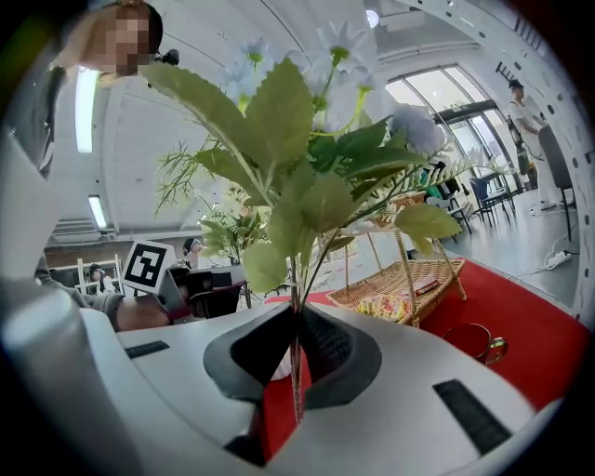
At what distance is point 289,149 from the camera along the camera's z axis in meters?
0.078

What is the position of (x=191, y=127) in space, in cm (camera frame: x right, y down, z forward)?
(-144.2, -143.9, 132.2)

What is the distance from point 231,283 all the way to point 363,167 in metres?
0.202

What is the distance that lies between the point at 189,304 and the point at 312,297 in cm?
44.7

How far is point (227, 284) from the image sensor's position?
0.577ft

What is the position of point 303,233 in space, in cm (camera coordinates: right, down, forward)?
(0.3, -0.1, 9.0)

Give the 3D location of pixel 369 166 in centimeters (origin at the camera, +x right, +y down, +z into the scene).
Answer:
(4.9, -4.7, 8.6)

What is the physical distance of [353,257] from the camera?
9.229 ft

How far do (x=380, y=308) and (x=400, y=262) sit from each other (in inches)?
10.27

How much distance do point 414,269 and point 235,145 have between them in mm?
461

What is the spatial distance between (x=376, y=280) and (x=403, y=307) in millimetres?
192

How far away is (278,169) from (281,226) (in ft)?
0.123

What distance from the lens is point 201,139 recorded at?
1584 mm

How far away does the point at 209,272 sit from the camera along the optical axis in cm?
16.6

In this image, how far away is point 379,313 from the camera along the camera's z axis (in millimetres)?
193

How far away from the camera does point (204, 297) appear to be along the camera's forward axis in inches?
6.34

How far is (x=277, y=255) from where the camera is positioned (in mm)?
93

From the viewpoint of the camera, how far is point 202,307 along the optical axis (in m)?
0.163

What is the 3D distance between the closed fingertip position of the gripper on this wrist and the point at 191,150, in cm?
265.1
